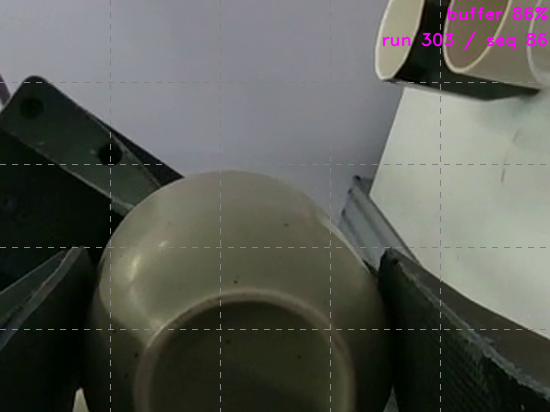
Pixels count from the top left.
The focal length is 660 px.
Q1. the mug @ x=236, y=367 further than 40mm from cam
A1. yes

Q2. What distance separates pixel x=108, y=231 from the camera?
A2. 204mm

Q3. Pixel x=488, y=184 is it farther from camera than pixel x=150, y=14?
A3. no

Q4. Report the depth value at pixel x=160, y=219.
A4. 120mm

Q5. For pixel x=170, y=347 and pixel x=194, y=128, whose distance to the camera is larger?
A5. pixel x=194, y=128

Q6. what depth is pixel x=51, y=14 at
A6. 722mm

